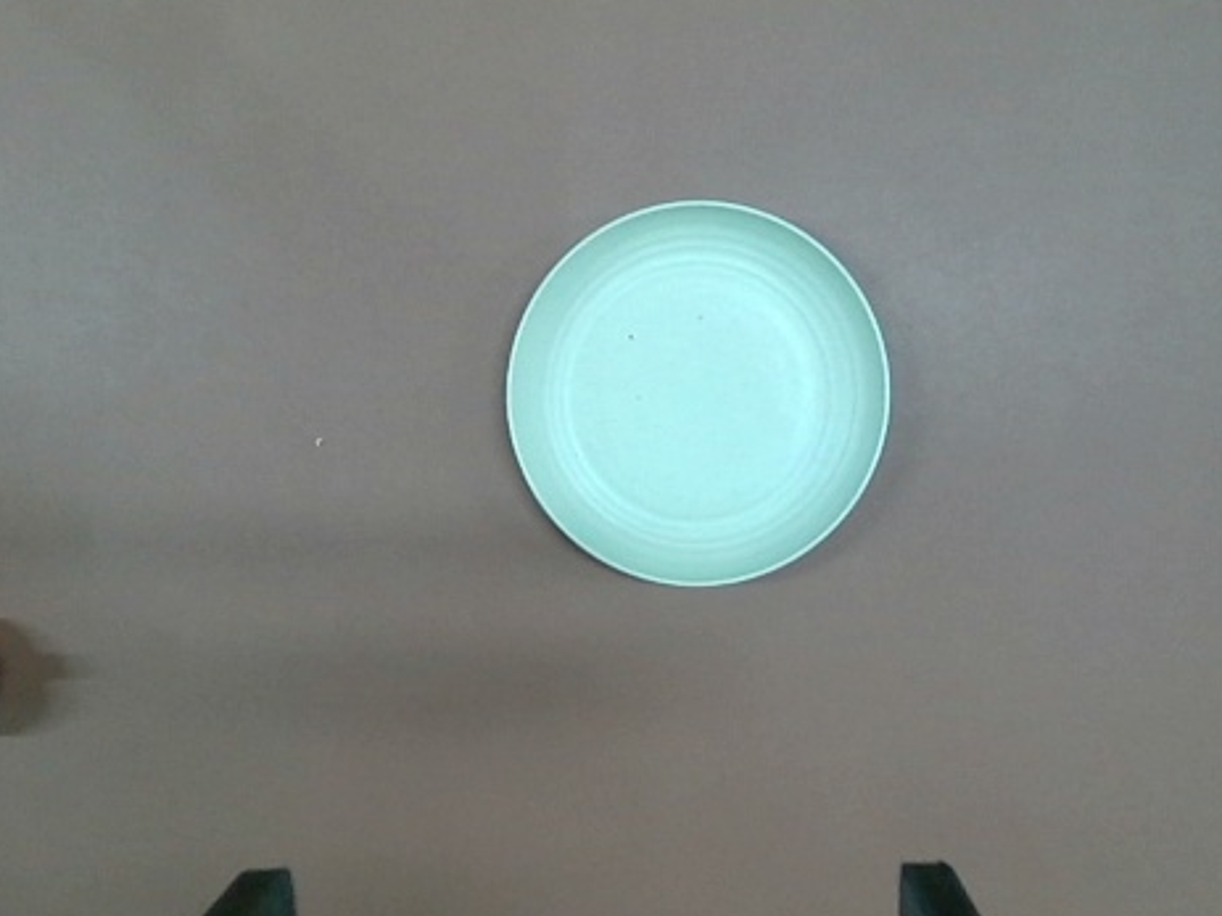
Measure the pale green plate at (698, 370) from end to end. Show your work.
True span ≈ 22.7 cm
Endpoints: (698, 201), (698, 584)
Apparent span = 584 − 201 = 383 px
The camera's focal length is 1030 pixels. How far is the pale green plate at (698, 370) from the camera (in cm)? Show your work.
Depth = focal length × true span ÷ apparent span = 1030 × 22.7 ÷ 383 = 61.0 cm
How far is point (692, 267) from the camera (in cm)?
61.3
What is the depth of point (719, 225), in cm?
60.4
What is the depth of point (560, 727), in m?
0.651
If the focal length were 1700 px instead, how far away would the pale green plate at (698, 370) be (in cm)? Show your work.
Depth = focal length × true span ÷ apparent span = 1700 × 22.7 ÷ 383 = 100.8 cm
